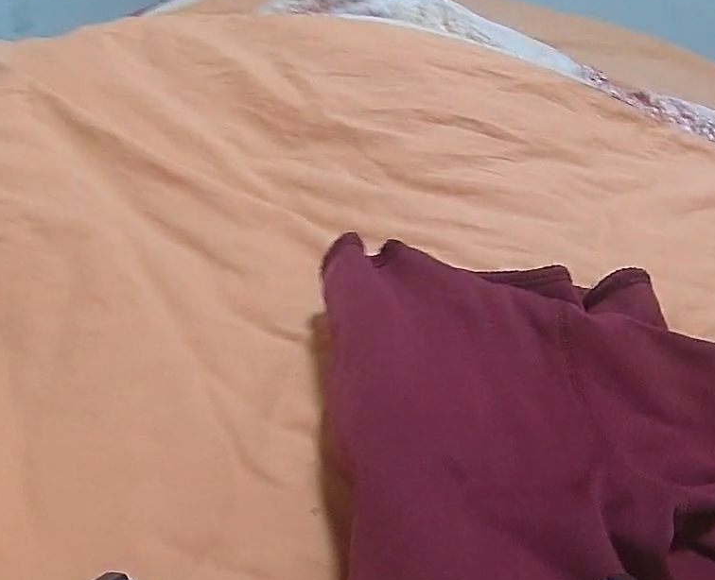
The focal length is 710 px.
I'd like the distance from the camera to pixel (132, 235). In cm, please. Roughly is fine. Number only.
48
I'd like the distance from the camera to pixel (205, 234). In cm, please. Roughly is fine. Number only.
49
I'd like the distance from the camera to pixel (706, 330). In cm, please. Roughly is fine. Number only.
48
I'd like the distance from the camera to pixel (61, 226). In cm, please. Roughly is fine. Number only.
47
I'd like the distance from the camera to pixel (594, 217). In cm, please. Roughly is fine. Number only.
57
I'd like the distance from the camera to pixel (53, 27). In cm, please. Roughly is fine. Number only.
199
